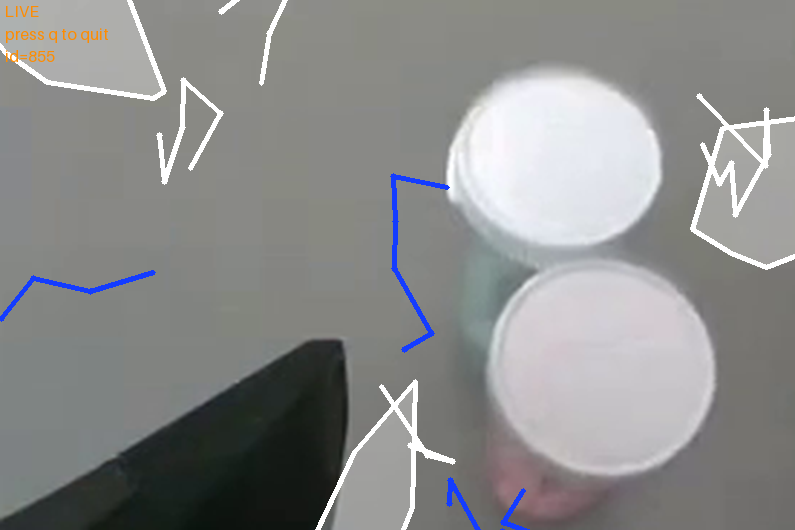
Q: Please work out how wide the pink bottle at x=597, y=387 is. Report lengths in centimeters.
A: ~2.5 centimetres
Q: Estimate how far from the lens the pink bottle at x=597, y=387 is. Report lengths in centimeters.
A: ~10.5 centimetres
